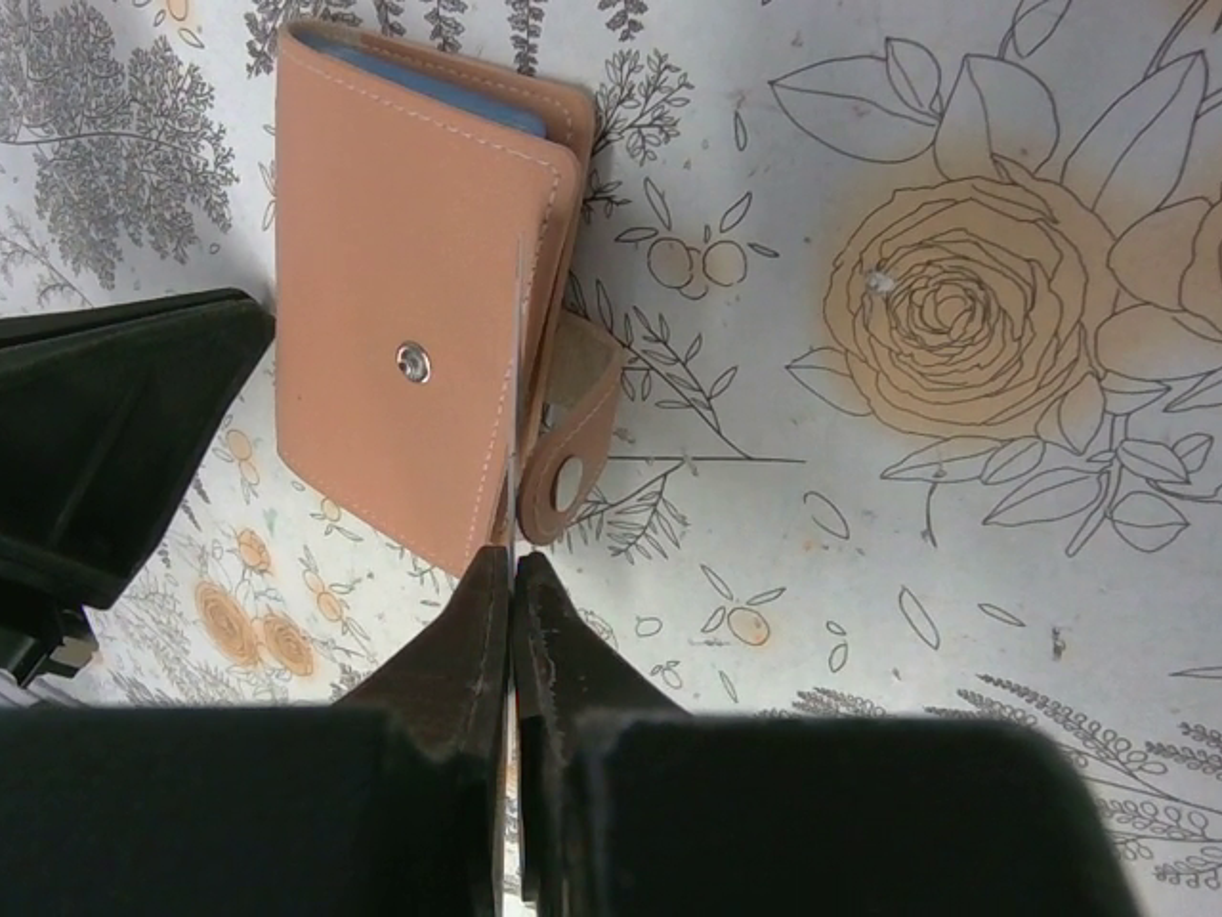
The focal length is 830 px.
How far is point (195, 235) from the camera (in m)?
0.235
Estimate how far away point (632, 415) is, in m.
0.170
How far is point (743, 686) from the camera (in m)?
0.181
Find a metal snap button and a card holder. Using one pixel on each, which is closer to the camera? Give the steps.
Metal snap button: pixel (413, 362), depth ≈ 17.6 cm
Card holder: pixel (424, 195), depth ≈ 15.5 cm
Depths: 15.5 < 17.6
Closer: card holder
